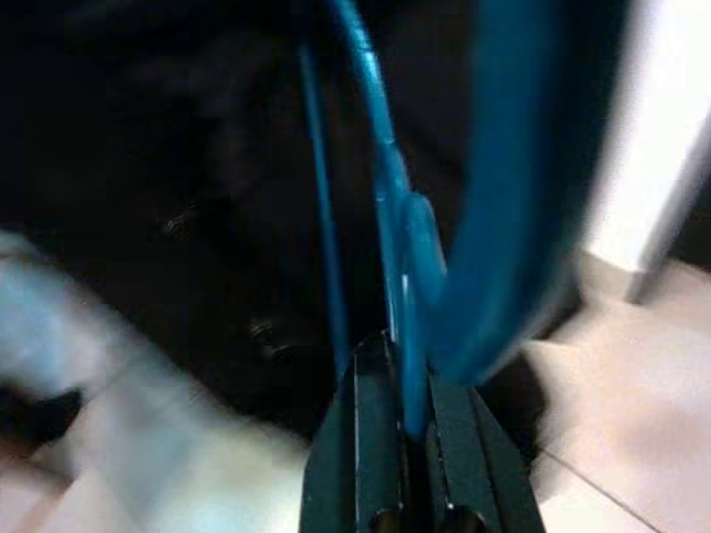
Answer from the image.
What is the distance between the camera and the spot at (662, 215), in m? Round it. 0.83 meters
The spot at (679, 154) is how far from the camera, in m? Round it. 0.77 meters
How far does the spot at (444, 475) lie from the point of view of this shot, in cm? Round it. 7 centimeters
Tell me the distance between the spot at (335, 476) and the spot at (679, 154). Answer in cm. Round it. 87 centimeters
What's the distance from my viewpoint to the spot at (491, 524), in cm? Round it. 7 centimeters
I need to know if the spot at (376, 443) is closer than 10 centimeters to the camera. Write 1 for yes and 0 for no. 1
